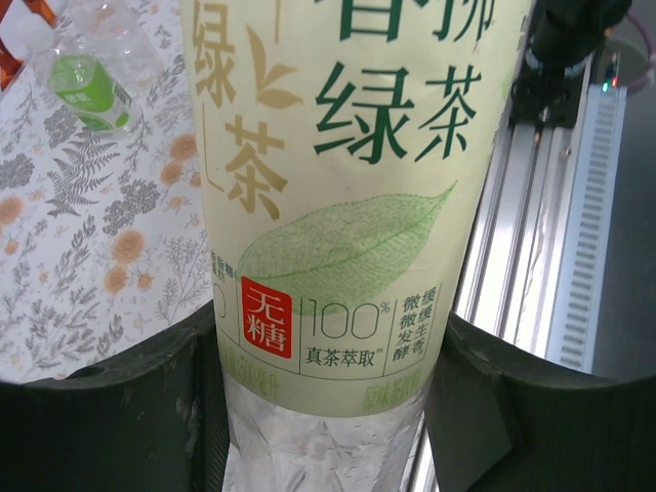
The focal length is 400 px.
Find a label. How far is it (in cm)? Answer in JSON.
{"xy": [100, 103], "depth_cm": 48.1}
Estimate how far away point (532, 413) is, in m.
0.063
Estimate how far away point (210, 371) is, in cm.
9.9
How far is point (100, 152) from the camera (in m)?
0.542
